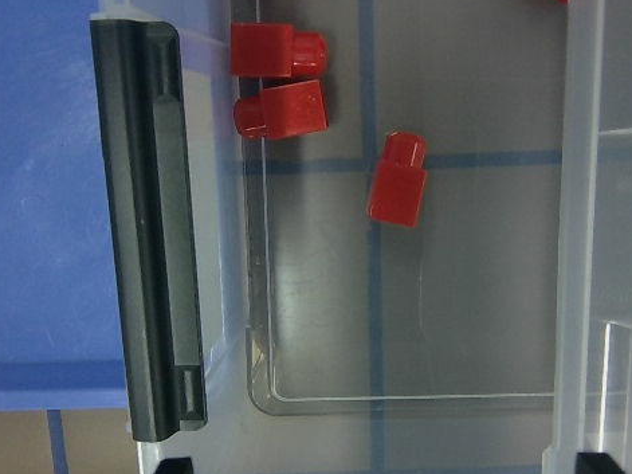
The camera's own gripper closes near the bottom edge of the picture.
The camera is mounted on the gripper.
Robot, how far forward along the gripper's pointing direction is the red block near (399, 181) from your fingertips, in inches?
Something like 9.2 inches.
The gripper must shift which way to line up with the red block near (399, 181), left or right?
For the red block near (399, 181), it's right.
